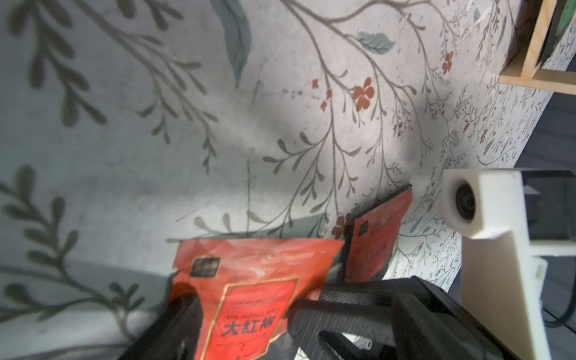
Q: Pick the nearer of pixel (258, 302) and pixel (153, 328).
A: Pixel (153, 328)
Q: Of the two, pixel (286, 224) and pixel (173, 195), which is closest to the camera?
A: Pixel (173, 195)
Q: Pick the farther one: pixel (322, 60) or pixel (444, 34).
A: Pixel (444, 34)
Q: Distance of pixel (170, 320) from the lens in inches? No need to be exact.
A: 3 in
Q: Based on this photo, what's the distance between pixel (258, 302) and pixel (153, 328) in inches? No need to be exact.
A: 2 in
